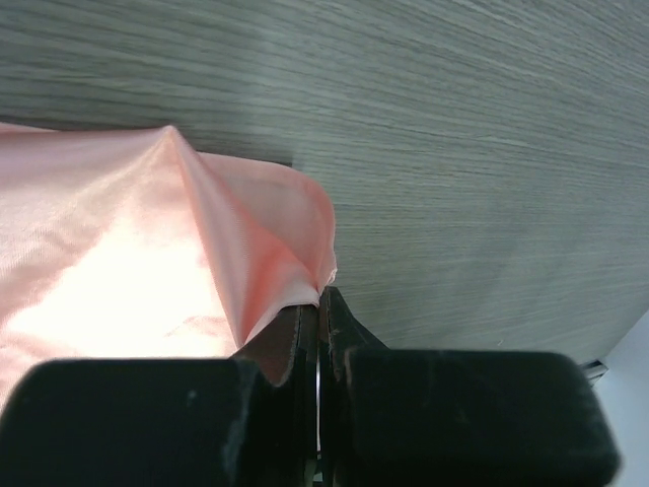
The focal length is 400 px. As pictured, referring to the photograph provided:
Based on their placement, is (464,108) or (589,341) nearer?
(464,108)

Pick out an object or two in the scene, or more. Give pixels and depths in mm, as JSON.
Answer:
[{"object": "cloth", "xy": [153, 264], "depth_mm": 158}]

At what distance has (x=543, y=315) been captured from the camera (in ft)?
1.300

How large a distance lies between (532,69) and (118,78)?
0.627 feet

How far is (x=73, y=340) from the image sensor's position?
0.520ft

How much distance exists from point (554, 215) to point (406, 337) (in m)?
0.143

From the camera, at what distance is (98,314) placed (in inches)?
6.22

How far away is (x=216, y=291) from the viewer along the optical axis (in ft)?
0.580

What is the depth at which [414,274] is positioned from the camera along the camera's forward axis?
0.255m

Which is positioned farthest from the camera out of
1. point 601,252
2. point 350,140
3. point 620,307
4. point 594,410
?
point 620,307

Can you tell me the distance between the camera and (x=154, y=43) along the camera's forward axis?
0.122m

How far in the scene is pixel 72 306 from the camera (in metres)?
0.151

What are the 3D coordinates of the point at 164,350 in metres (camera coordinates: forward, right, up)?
(0.182, -0.074, -0.048)

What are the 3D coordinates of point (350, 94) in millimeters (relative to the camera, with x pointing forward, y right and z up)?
(163, 10, 62)

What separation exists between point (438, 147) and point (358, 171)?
1.85 inches

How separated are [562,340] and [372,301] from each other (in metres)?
0.344

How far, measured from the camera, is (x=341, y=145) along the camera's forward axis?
0.572 ft

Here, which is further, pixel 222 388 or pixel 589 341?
pixel 589 341
